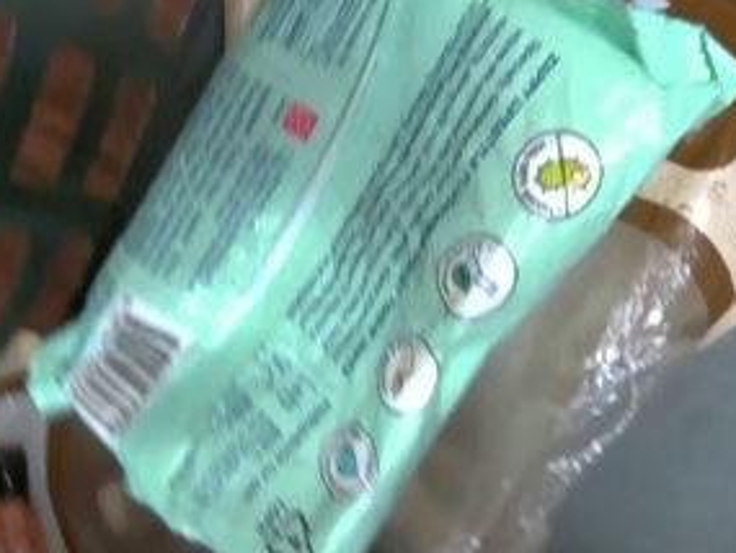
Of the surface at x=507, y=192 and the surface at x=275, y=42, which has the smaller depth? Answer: the surface at x=507, y=192
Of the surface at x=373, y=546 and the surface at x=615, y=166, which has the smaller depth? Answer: the surface at x=615, y=166
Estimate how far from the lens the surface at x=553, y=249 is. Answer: 131 mm
